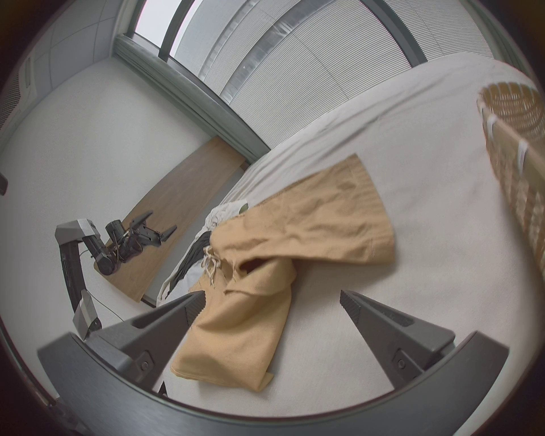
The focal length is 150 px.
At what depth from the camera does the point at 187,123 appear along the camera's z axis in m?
1.188

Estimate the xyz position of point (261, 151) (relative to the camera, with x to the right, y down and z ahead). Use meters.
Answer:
(-0.103, -0.628, 1.305)

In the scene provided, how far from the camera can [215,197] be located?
3.907 ft

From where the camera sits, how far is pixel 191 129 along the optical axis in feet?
3.949

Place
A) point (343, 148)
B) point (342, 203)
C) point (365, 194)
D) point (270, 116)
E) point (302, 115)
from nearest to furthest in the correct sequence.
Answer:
point (365, 194)
point (342, 203)
point (343, 148)
point (302, 115)
point (270, 116)

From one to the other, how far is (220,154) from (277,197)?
1.153 metres

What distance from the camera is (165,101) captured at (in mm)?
1044

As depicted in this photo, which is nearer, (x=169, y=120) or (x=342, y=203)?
(x=342, y=203)

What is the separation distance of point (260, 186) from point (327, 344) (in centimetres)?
58.4

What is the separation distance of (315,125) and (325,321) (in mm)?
898

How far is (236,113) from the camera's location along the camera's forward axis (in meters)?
1.177

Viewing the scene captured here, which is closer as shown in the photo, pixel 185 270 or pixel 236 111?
pixel 185 270

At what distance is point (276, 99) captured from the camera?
37.87 inches

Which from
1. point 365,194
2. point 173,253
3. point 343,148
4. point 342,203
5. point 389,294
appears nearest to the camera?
point 389,294

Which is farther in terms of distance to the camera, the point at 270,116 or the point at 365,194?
the point at 270,116

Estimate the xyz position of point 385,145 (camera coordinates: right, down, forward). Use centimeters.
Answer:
(20.3, -13.2, 20.6)

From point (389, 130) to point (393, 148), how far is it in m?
0.079

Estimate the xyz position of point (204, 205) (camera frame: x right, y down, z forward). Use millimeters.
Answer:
(-530, -101, 1082)

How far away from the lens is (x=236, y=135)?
1.210m

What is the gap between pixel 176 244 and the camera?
90.8 centimetres

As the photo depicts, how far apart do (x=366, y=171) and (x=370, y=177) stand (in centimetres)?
1.8

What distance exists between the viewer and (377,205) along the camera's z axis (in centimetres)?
14.9

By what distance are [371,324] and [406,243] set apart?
0.307ft
